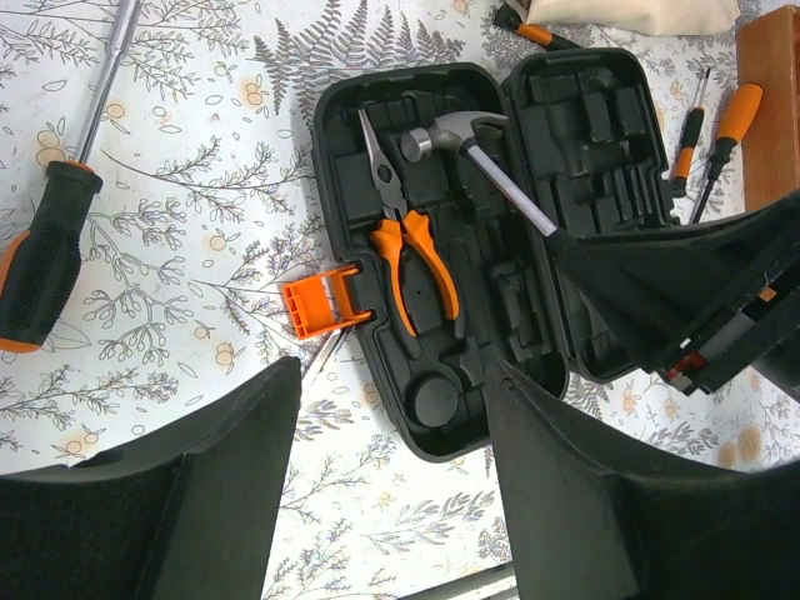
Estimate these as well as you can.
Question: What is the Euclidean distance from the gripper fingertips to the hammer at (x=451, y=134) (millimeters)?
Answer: 216 mm

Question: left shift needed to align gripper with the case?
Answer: No

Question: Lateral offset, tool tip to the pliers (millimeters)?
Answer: Right by 5 mm

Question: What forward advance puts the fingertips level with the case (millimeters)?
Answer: 269 mm

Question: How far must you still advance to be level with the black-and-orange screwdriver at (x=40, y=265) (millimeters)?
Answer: 81 mm

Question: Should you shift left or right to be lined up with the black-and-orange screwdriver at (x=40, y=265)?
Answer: Left

